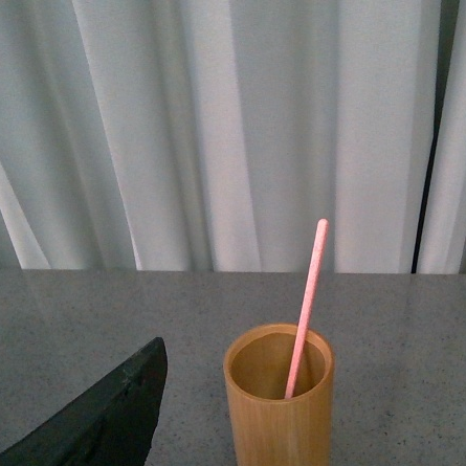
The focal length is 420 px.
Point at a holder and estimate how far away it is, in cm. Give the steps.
Location: (276, 424)
Endpoints: (229, 413), (331, 413)
Size in pixels = 331 - 229 = 102 px
Physical size ≈ 7.4 cm
Depth = focal length × physical size / size in pixels = 420 × 7.4 / 102 = 30.5 cm
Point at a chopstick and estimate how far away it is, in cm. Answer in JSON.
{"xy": [306, 306], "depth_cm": 32.4}
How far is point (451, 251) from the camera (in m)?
0.630
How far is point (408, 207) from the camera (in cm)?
59.5
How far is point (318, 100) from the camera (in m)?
0.555
